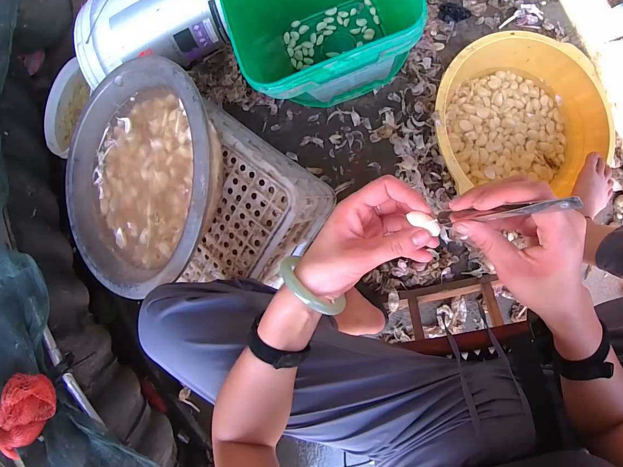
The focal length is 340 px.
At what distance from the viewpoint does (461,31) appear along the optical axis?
26.51 inches

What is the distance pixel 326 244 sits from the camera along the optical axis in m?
0.282

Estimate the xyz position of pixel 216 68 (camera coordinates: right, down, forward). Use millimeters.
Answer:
(-290, -439, 833)

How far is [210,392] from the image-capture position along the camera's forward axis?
38.5cm

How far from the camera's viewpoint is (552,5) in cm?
58.7

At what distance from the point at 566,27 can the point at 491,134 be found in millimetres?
436

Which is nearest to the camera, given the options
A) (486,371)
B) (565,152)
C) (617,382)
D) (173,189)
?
(617,382)

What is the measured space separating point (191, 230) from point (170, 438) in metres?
0.692

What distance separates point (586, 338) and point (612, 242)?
0.744 feet

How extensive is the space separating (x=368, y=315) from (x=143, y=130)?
570 mm

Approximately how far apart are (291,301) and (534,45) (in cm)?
63.2

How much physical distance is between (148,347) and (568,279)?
464 millimetres

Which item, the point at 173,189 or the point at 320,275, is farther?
the point at 173,189

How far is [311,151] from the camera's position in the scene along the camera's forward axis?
2.614ft

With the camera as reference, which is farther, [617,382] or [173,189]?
[173,189]

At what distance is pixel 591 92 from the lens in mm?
456

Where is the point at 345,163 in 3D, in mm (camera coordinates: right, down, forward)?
(76, -163, 776)

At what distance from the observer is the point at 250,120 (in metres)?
0.836

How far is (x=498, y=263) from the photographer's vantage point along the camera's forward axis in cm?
20.7

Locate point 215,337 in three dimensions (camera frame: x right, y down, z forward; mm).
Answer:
(-118, 119, 377)

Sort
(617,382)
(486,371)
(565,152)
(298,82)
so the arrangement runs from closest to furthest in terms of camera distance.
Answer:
(617,382), (486,371), (298,82), (565,152)

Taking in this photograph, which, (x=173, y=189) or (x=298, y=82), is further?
(x=173, y=189)

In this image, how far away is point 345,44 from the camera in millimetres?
724
